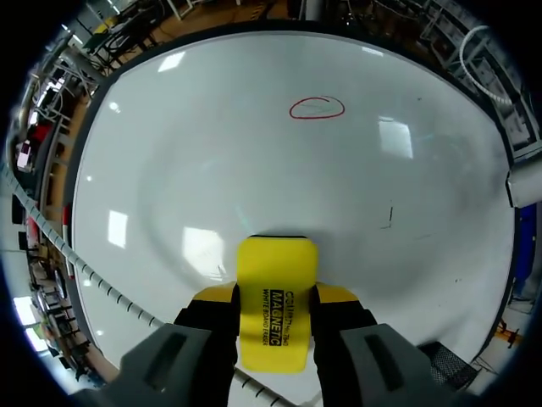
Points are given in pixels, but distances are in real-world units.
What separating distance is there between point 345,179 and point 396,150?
0.063 metres

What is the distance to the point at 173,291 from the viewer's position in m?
0.130

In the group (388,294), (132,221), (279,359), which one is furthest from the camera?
(132,221)

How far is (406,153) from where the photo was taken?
12.8 centimetres

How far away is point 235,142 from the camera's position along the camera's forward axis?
13.9 cm

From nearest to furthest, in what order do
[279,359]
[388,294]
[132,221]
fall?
[279,359], [388,294], [132,221]

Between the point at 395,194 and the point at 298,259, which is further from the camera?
the point at 395,194

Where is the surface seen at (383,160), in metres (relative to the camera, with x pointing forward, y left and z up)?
(0.129, -0.092, 0.040)

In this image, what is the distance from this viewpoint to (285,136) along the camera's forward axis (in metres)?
0.136

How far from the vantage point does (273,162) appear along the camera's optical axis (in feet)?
0.442

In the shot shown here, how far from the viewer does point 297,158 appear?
134mm

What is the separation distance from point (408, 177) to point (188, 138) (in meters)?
0.204

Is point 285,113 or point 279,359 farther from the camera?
point 285,113

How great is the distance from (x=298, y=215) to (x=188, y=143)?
0.382 feet

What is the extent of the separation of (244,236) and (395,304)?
147mm

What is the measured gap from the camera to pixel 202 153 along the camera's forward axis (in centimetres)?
14.0

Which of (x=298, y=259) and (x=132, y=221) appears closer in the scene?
(x=298, y=259)

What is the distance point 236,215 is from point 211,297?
6.6 centimetres

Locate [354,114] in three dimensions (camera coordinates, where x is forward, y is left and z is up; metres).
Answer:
(0.134, -0.071, 0.085)

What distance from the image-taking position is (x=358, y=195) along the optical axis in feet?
0.419

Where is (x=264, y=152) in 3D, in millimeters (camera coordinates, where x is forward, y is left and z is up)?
(136, 9, 44)

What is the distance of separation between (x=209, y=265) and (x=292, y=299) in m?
0.072

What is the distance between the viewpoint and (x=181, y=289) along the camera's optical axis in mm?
130
